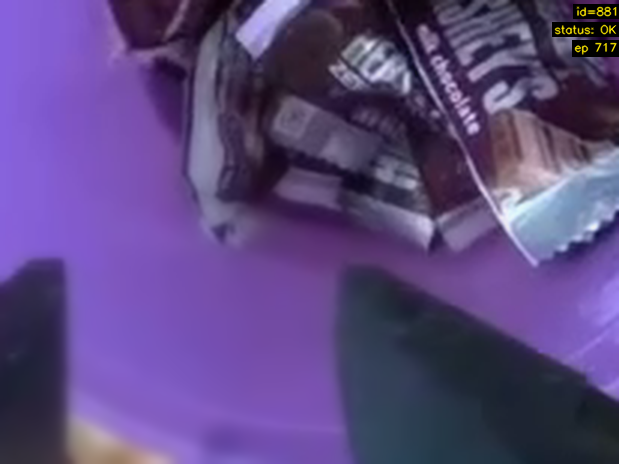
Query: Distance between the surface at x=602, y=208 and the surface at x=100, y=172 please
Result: 102 millimeters
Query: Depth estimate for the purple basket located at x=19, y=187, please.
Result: 184 millimeters
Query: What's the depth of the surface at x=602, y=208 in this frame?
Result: 178 millimeters
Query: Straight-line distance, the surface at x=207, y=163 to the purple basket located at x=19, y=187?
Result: 60 millimeters
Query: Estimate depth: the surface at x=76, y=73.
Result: 210 millimeters
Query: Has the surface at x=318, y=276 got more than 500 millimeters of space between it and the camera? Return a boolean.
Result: false
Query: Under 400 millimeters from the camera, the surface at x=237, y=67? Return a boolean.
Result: true
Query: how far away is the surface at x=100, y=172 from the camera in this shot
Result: 213 millimeters
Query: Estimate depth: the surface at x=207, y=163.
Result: 234 millimeters
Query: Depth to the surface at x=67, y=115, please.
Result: 207 millimeters
